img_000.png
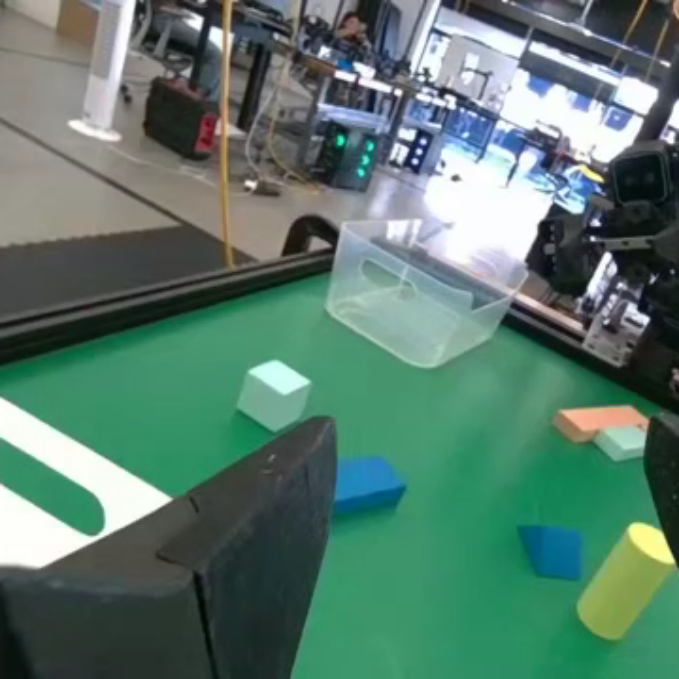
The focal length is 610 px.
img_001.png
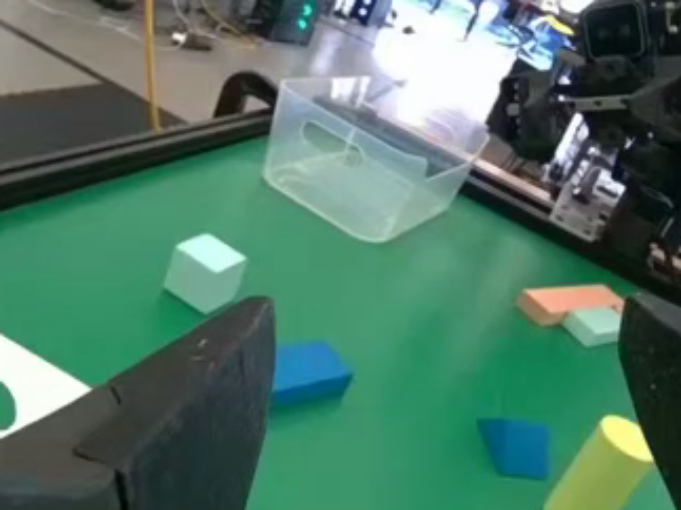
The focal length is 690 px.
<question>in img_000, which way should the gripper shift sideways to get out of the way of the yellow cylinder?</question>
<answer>left</answer>
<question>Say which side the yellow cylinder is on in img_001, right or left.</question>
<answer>right</answer>
